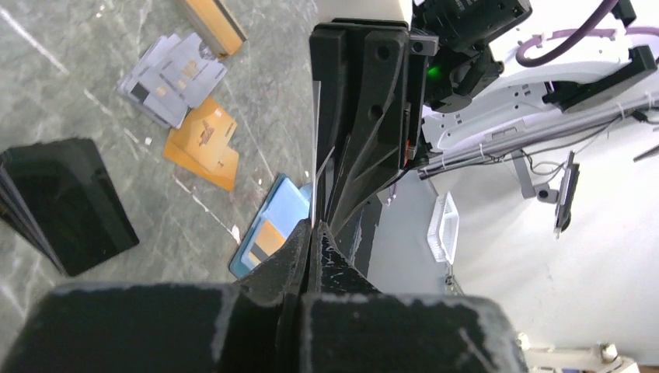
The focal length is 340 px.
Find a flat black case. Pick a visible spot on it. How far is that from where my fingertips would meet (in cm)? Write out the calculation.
Where the fingertips would meet: at (314, 228), depth ≈ 14.9 cm
Flat black case: at (65, 203), depth ≈ 23.2 cm
Forward = object depth - fingertip depth = 23.2 - 14.9 = 8.3 cm
Right of the fingertips ≈ -17.8 cm
Down from the fingertips ≈ -0.7 cm
Distance = √(forward² + right² + down²) = √(8.3² + (-17.8)² + (-0.7)²) = 19.7 cm
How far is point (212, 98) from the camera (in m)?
0.393
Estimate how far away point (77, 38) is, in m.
0.281
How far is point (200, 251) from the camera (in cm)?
32.4
